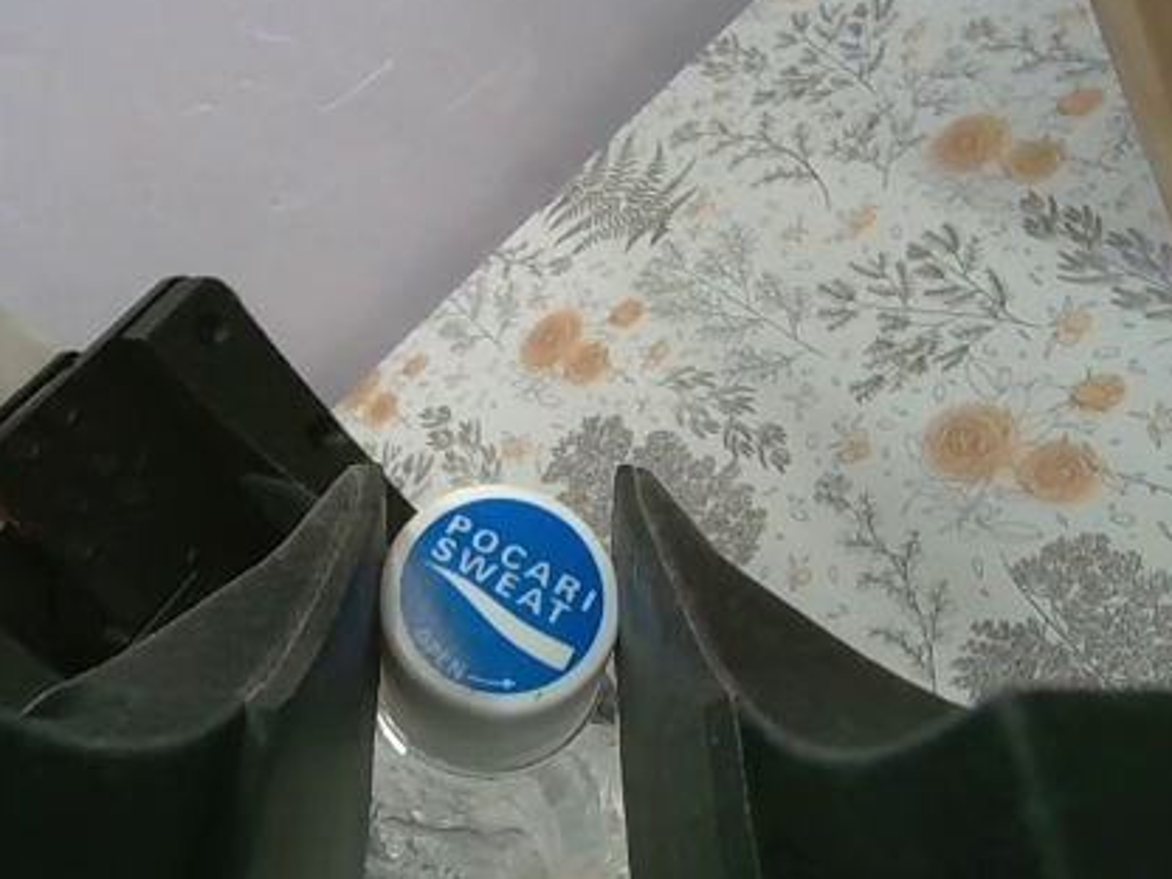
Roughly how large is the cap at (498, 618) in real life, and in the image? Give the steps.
Physical size ≈ 3.0 cm
Edge pixels: (498, 485), (498, 770)
Size in pixels = 770 − 485 = 285 px
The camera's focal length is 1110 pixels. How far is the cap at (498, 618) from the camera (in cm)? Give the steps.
Depth = focal length × physical size ÷ size in pixels = 1110 × 3.0 ÷ 285 = 11.7 cm
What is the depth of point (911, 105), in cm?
62.0
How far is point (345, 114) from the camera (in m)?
0.733
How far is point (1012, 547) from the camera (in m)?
0.443
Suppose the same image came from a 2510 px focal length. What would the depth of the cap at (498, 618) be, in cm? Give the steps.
Depth = focal length × physical size ÷ size in pixels = 2510 × 3.0 ÷ 285 = 26.4 cm
